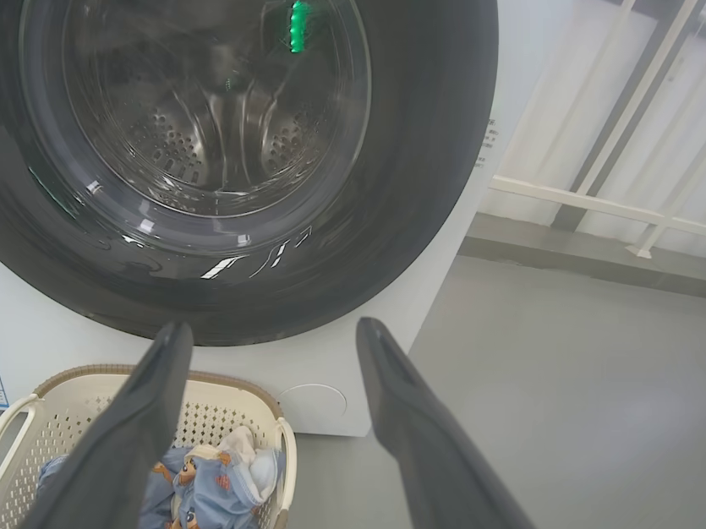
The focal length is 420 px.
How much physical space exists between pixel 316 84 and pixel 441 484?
36.9cm

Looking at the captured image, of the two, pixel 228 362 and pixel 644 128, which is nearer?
pixel 228 362

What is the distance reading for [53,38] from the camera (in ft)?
0.986

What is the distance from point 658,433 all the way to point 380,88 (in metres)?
0.869

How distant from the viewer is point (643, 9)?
1.160 m

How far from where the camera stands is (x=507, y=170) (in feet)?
4.576

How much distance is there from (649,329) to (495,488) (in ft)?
4.530

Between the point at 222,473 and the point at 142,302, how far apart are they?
19.6 centimetres

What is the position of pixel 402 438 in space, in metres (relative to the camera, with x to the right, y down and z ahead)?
(0.009, 0.034, 0.085)

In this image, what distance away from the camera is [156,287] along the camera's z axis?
0.392 meters

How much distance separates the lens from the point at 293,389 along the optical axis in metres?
0.546

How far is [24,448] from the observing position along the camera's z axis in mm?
372

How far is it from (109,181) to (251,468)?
0.329 metres

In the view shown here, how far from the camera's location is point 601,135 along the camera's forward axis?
1.348 meters

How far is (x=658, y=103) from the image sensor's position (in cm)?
127.2

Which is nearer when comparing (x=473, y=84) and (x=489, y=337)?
(x=473, y=84)

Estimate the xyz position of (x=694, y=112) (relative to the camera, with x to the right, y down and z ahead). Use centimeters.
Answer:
(94.4, -42.4, 127.8)

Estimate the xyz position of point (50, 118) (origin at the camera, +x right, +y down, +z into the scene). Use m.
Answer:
(-0.265, -0.129, 0.327)

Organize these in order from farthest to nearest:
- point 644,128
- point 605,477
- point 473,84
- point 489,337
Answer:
point 644,128 → point 489,337 → point 605,477 → point 473,84

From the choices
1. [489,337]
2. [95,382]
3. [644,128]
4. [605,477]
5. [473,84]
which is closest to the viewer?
[473,84]

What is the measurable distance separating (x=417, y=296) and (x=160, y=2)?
0.387 meters

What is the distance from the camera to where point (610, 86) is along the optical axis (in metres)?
1.271

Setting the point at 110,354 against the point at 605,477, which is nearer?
the point at 110,354
